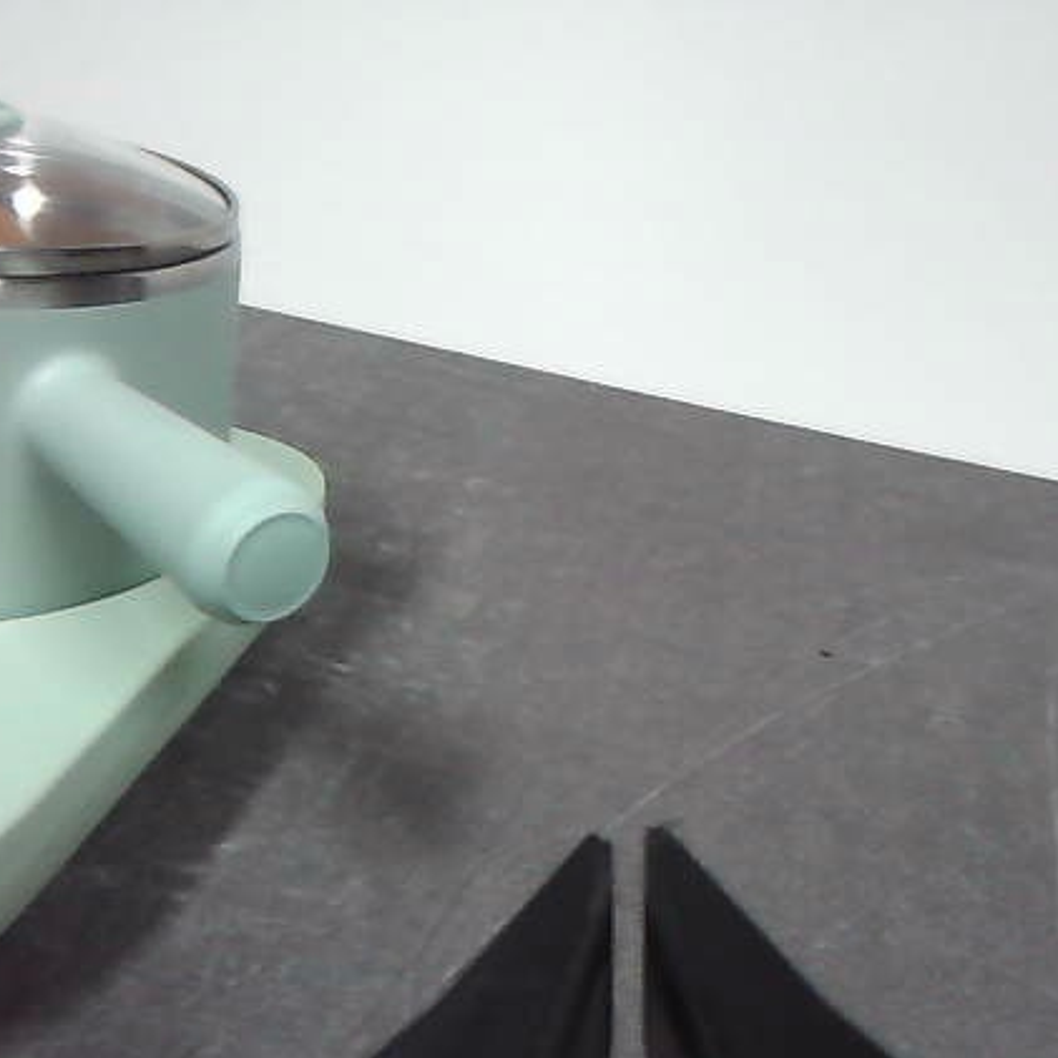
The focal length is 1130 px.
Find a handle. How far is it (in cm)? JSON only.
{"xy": [232, 529], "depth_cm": 22.1}
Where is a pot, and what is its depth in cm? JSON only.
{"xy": [18, 287], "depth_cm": 25.2}
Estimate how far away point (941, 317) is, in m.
0.69
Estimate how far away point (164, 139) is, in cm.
69.2
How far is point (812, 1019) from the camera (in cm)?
8.3
